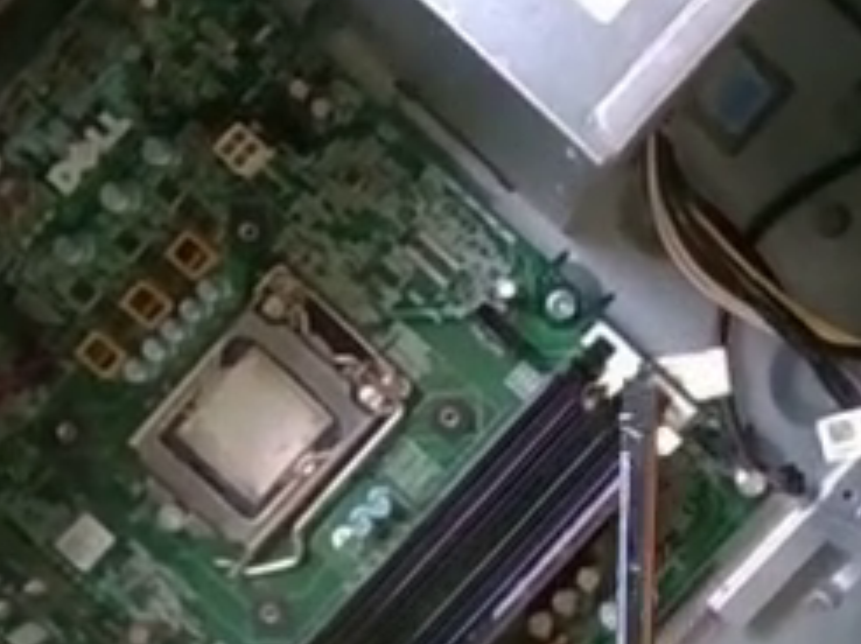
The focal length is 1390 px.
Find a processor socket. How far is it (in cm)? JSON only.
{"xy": [288, 400], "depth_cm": 37.9}
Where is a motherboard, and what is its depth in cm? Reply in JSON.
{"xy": [169, 481], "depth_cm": 37.9}
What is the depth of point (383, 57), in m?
0.363
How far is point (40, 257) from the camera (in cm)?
38.0
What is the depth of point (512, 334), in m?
0.376
